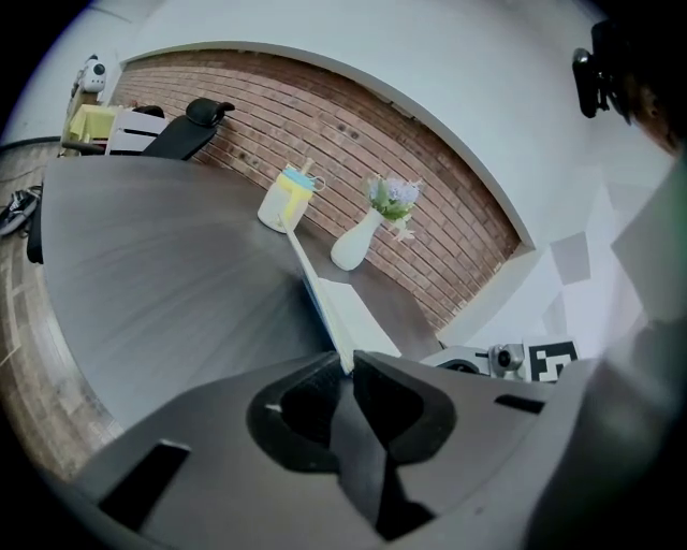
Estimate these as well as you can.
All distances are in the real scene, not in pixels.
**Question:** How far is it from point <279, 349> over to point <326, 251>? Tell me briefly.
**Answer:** Straight line: 410 mm.

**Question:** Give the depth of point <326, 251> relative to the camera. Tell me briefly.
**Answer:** Maybe 549 mm.

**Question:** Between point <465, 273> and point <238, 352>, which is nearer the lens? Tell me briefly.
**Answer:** I'd say point <238, 352>.

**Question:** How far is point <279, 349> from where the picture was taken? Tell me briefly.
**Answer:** 175 mm from the camera.

